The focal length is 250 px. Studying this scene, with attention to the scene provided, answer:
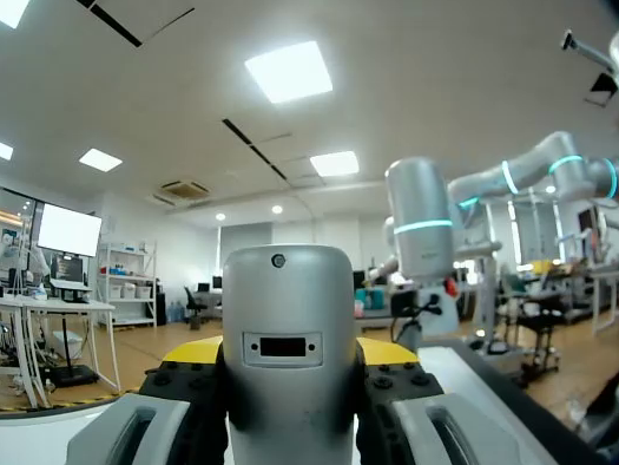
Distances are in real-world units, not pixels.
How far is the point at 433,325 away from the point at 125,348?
3.56 m

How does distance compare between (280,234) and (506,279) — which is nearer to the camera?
(506,279)

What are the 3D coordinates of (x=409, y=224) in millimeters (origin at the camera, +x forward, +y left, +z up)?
(358, -152, 12)

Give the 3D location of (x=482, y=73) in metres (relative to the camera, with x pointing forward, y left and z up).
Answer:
(1.578, -1.675, 1.494)

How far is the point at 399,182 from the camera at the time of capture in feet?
1.24

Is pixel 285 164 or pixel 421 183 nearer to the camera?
pixel 421 183

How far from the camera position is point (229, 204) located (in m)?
4.74

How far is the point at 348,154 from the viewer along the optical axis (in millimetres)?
3241

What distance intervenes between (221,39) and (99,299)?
174.40 inches

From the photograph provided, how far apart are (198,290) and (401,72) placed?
600.4 cm

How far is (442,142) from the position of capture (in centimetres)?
284.9

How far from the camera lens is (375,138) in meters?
2.89

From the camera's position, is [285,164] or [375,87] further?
[285,164]

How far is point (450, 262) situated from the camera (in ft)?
1.12

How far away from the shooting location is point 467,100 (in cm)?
200.8

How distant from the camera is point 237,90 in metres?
1.98

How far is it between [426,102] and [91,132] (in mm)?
3889

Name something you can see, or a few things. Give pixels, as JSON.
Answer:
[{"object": "inspection probe", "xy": [290, 379]}]
